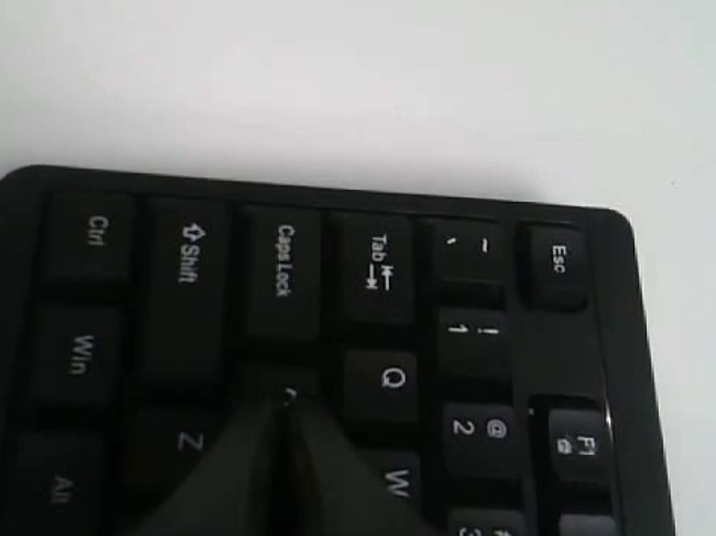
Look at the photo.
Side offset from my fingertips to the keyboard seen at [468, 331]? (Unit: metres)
0.038 m to the right
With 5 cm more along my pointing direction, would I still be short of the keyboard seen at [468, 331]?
no
